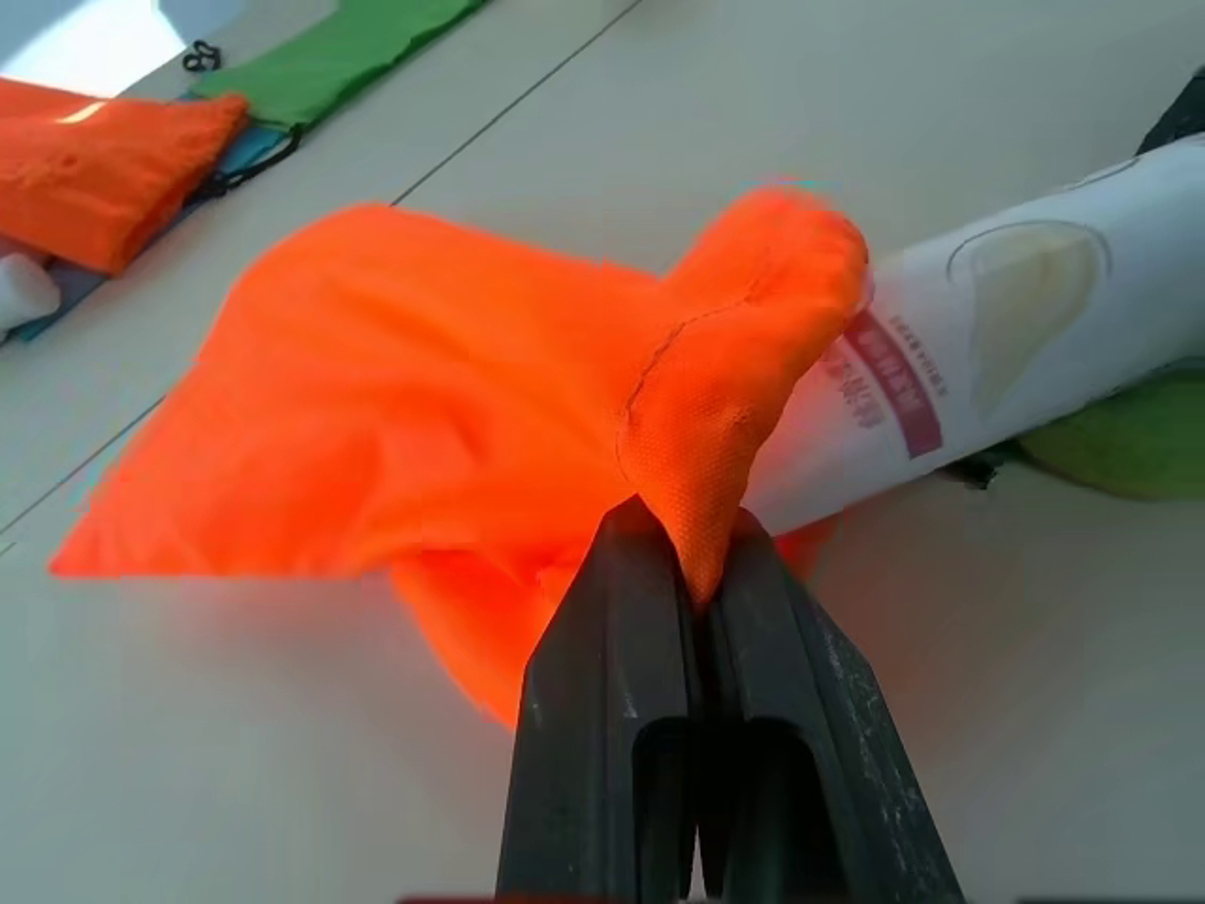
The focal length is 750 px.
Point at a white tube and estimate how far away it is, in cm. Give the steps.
Pixel: (1019, 319)
Edges: (940, 238), (1022, 432)
Apparent size = √((1022 - 940)² + (432 - 238)²) = 211 px
True size ≈ 3.7 cm
Depth = focal length · true size / apparent size = 750 · 3.7 / 211 = 13.2 cm
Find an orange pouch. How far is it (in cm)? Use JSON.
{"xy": [420, 396], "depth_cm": 14.9}
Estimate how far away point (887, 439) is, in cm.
12.3
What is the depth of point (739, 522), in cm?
8.1
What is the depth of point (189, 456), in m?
0.175
